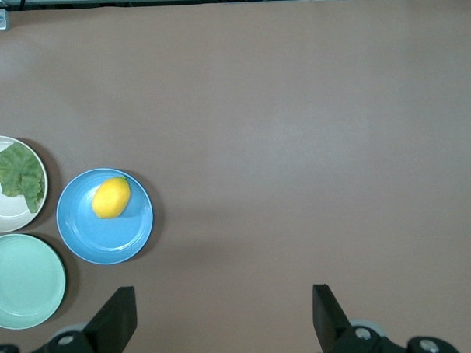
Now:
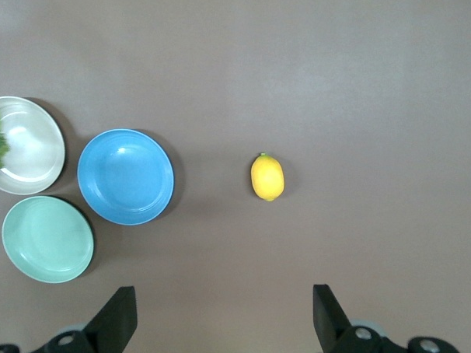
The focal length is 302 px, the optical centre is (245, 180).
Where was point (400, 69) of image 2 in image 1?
[364, 119]
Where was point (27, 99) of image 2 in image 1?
[16, 138]
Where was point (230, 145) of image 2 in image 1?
[209, 186]
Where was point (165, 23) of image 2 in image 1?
[153, 75]
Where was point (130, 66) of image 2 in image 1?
[118, 111]
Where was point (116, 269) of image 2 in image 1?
[87, 313]
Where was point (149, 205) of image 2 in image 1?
[127, 244]
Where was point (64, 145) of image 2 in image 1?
[47, 183]
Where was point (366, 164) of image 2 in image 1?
[338, 205]
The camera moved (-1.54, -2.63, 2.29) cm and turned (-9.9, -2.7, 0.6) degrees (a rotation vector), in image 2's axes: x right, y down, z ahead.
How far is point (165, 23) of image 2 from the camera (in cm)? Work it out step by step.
Same point in image 1: (153, 75)
Lens distortion: small
Corrected for the turn = (153, 75) rotated by (9.9, 2.7, -0.6) degrees = (160, 15)
Shift in y = 15 - 23 = -8 px, too small to triangulate
Depth by eye ≈ 56.7 cm
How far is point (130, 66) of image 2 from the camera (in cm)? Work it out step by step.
Same point in image 1: (118, 111)
Lens distortion: small
Corrected for the turn = (118, 111) rotated by (9.9, 2.7, -0.6) degrees = (127, 57)
Shift in y = 57 - 66 = -9 px, too small to triangulate
Depth by eye ≈ 58.5 cm
